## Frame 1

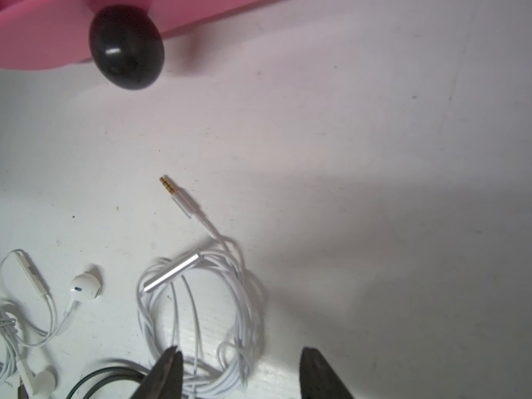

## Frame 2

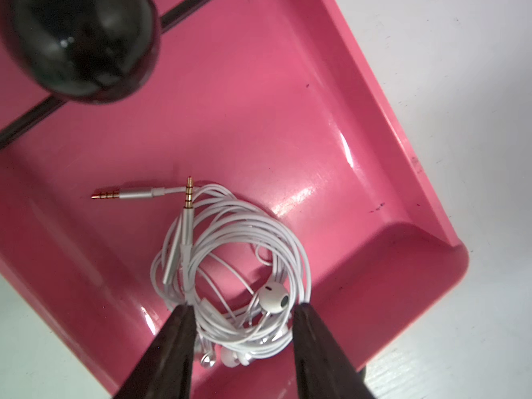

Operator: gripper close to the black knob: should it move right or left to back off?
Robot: right
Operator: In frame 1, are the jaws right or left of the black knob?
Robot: right
